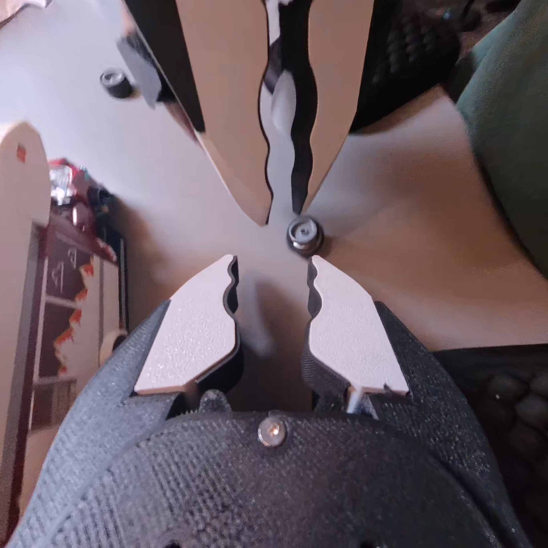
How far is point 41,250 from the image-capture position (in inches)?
3.85

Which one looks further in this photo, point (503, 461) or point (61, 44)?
point (61, 44)

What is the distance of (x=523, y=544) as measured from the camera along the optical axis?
0.039m

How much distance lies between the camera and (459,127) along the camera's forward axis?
200mm

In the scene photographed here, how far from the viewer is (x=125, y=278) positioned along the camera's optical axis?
0.154 meters

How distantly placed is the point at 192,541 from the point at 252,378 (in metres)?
0.101

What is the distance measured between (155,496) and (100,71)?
0.343m

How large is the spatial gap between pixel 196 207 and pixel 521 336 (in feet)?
0.765

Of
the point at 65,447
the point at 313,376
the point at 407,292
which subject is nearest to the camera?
the point at 65,447

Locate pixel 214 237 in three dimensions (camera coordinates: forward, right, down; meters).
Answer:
(0.168, -0.044, -0.027)

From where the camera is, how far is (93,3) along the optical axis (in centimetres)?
27.0

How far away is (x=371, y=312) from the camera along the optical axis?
0.087 m

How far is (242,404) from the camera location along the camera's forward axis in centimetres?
13.2

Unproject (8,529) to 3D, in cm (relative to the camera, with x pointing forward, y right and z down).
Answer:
(6.7, -7.7, 7.4)

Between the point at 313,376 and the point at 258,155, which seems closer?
the point at 313,376

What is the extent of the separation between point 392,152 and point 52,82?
32.8cm

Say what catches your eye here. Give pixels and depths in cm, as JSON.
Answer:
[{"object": "black block", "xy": [139, 68], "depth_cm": 8.5}, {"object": "dark green cloth", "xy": [510, 148], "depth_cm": 16.1}, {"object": "grey hub", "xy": [304, 237], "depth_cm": 15.6}, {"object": "white table", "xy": [385, 177], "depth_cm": 18.4}]

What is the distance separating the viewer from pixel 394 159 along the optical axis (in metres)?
0.190
